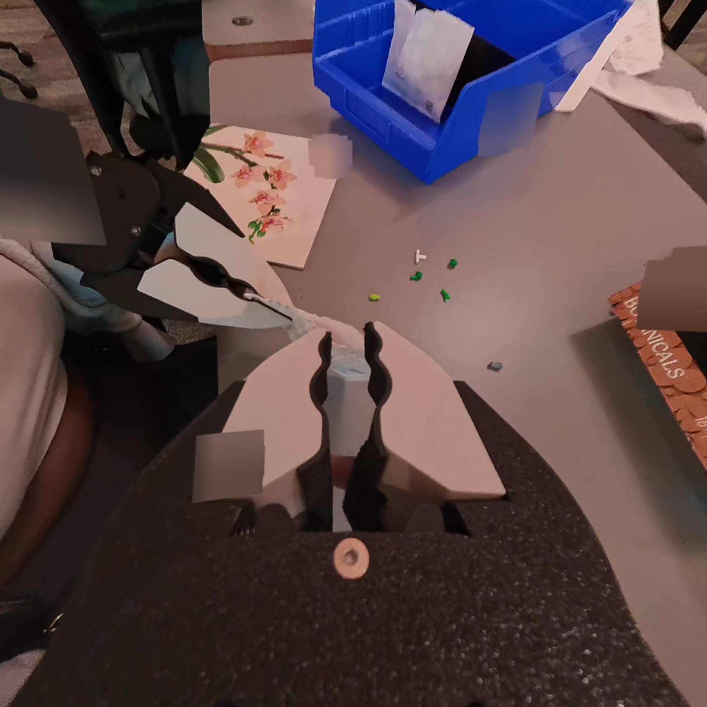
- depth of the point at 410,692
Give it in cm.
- about 3.7 cm
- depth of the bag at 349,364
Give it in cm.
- about 19.0 cm
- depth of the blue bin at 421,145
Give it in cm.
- about 30.4 cm
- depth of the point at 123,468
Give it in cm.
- about 26.9 cm
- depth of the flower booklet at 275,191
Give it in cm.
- about 33.9 cm
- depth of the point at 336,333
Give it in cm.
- about 16.2 cm
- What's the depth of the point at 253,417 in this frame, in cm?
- about 8.0 cm
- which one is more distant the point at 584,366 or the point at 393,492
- the point at 584,366
